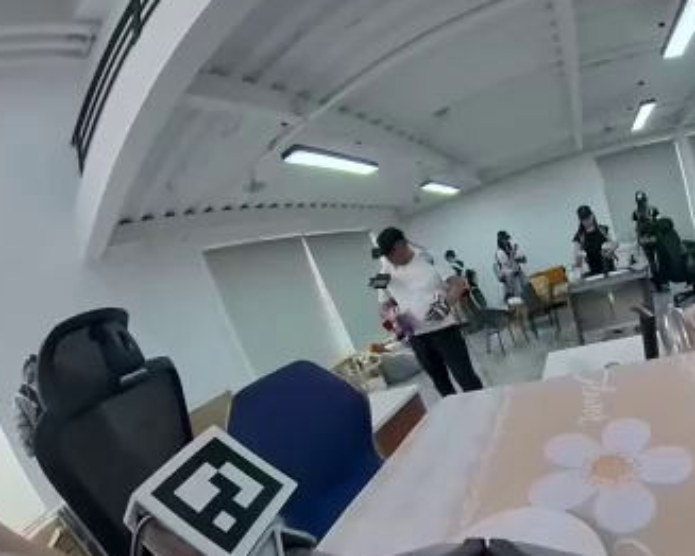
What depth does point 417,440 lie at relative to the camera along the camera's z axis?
1.581ft

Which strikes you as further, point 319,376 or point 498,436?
point 319,376

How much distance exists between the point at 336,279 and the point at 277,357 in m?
1.554

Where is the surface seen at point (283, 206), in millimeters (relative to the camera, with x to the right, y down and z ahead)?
(-858, -948, 4719)

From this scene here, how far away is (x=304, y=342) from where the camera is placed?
4.354 metres

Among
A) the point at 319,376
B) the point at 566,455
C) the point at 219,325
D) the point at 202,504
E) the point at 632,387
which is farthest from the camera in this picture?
the point at 219,325

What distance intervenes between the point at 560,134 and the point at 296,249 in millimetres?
4005

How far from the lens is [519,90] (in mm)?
3011

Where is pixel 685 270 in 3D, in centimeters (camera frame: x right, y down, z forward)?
(370.1, -42.1, 243.1)

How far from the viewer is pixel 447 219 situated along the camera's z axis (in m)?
5.231

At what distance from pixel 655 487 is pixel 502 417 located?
0.908 feet

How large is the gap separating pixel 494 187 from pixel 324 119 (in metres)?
3.107

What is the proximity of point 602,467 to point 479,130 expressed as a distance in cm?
434.6

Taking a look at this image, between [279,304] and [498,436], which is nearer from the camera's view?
[498,436]

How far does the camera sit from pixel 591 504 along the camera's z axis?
7.07 inches

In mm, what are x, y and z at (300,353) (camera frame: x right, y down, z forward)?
(-622, 930, 4268)

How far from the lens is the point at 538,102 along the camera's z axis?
3244mm

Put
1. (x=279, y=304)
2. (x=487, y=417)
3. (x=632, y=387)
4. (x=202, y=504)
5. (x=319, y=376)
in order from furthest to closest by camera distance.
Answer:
1. (x=279, y=304)
2. (x=319, y=376)
3. (x=487, y=417)
4. (x=632, y=387)
5. (x=202, y=504)

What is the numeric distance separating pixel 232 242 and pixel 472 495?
13.523 feet

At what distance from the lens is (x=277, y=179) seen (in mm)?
3857

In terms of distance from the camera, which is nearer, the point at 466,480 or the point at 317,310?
the point at 466,480

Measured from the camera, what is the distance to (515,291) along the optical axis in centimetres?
456.4

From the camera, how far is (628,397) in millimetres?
297
